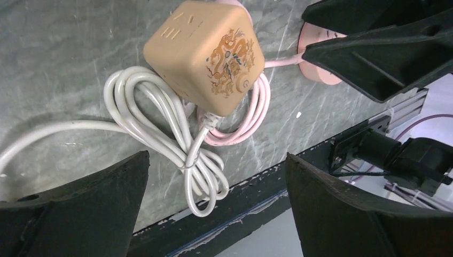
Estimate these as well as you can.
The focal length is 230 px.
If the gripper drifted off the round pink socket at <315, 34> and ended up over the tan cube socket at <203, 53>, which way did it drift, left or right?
Left.
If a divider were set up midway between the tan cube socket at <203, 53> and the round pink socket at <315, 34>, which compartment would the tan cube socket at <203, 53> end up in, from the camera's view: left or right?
Left.
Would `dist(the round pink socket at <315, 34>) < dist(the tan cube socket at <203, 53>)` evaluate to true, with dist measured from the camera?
No.
